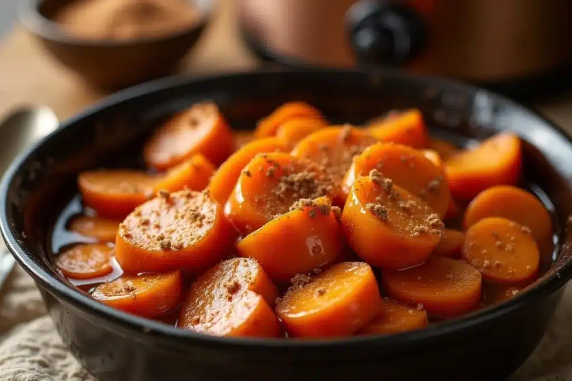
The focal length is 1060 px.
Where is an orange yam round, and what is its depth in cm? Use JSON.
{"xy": [174, 235], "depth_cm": 42.2}
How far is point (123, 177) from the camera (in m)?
0.50
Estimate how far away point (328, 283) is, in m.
0.39
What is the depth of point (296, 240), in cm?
39.8
